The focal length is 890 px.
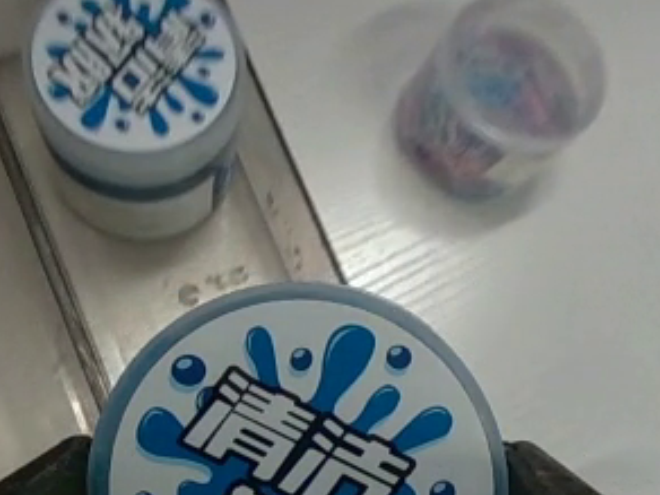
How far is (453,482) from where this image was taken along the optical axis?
0.417ft

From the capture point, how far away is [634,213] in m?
0.356

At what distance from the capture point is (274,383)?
0.128 metres

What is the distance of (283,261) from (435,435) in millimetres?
201

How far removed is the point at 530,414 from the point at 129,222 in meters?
0.159

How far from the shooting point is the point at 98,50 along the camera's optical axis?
0.263 metres

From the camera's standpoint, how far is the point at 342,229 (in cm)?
33.5

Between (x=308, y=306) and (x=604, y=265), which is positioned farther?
(x=604, y=265)

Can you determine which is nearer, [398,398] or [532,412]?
[398,398]

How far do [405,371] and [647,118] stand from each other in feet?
0.913

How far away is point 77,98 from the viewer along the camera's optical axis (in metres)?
0.257

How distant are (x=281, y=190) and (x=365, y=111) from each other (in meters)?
0.049

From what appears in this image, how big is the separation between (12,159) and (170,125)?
0.158 ft

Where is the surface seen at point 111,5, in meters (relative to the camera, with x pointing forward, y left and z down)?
(0.268, 0.063, -0.069)

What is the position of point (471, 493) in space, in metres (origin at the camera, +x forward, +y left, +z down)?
(0.127, -0.021, 0.036)

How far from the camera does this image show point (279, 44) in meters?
0.356

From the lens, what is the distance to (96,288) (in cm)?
31.1

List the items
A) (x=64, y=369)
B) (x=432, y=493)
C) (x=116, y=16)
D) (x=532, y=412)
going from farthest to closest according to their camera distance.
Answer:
(x=532, y=412), (x=64, y=369), (x=116, y=16), (x=432, y=493)

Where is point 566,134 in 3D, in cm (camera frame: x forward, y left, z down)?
(31.0, -8.1, -3.8)

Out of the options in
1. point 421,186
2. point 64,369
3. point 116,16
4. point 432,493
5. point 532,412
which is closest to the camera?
point 432,493

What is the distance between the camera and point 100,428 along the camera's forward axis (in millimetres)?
126

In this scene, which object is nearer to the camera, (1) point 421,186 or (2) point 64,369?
(2) point 64,369
